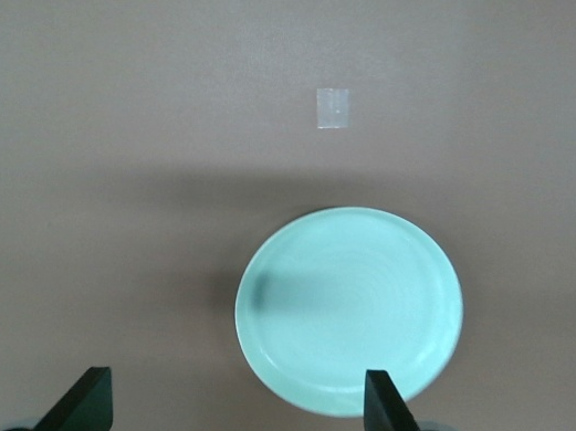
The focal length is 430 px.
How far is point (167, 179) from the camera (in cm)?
34.7
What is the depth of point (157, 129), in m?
0.338
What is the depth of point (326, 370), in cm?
38.0
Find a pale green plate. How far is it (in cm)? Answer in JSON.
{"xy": [349, 292], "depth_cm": 36.4}
